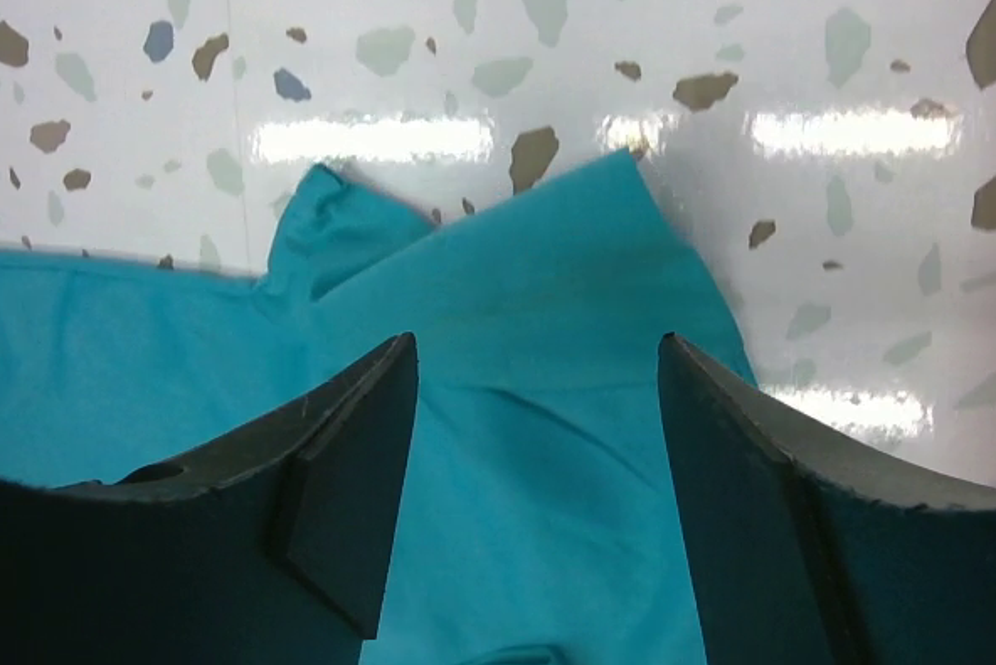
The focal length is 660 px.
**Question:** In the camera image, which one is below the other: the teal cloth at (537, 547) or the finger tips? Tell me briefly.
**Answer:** The teal cloth at (537, 547) appears below the finger tips in the camera image.

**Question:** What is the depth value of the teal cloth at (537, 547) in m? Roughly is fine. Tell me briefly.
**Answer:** Estimated at 0.24 meters.

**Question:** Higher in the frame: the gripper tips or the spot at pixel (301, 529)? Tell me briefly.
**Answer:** In the frame, the gripper tips appear higher than the spot at pixel (301, 529).

